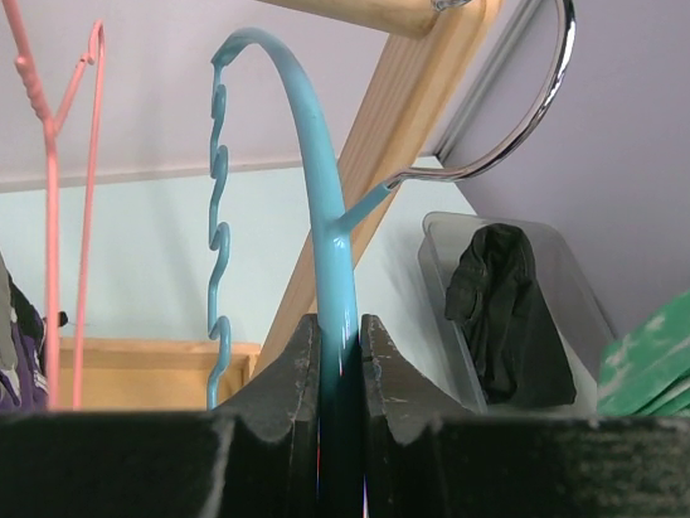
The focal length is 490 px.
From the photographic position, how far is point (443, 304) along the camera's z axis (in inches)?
30.15

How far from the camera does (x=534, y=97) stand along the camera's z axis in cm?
92.6

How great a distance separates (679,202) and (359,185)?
2.323ft

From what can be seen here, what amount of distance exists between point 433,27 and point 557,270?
826 mm

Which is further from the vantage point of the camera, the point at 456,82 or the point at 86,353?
the point at 86,353

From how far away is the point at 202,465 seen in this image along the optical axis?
0.117ft

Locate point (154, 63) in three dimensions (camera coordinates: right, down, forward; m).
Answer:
(-0.264, -0.270, 0.684)

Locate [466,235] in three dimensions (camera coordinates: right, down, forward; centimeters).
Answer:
(21.6, -4.2, 87.3)

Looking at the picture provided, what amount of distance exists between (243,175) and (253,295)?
25.7cm

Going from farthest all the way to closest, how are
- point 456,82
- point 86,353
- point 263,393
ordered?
point 86,353 → point 456,82 → point 263,393

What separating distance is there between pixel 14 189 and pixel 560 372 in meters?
0.880

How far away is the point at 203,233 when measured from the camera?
783 mm

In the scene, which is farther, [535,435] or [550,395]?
[550,395]

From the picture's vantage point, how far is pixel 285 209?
0.871 m

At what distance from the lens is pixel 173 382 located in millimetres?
621

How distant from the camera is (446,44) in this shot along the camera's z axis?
0.568 feet

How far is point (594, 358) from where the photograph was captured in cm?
85.5

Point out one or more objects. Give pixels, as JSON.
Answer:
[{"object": "blue plastic hanger", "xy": [320, 202]}]
